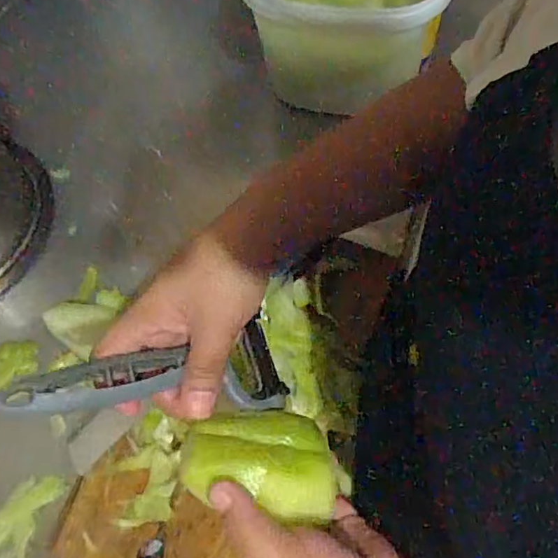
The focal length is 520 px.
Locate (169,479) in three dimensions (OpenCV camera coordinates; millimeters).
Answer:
(-83, 157, 451)

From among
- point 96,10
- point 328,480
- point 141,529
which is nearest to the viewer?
point 328,480

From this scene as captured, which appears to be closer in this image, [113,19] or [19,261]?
[19,261]

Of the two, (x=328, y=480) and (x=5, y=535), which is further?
(x=5, y=535)

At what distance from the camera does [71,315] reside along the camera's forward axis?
20.77 inches

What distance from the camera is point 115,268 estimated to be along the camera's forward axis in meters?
0.632

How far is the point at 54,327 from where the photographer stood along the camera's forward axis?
20.51 inches

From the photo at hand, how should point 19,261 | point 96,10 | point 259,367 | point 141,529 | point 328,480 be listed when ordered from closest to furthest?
point 328,480 → point 259,367 → point 141,529 → point 19,261 → point 96,10

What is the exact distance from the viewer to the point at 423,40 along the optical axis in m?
0.488

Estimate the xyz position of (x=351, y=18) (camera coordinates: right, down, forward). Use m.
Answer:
(0.069, -0.243, 0.460)

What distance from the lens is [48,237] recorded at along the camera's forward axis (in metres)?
0.595

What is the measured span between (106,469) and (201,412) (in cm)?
21.3

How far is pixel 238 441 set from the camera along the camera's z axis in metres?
0.301

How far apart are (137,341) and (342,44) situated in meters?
0.361

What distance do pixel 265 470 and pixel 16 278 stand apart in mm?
403

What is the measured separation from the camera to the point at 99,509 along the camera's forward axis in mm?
455

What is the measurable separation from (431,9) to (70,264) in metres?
0.467

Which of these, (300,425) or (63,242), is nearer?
(300,425)

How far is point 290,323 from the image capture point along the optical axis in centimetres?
48.0

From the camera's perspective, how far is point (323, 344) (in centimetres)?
47.8

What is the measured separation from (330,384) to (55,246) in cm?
34.2

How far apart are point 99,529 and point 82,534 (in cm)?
1.4

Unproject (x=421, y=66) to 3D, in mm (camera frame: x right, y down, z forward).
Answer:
(154, -229, 526)
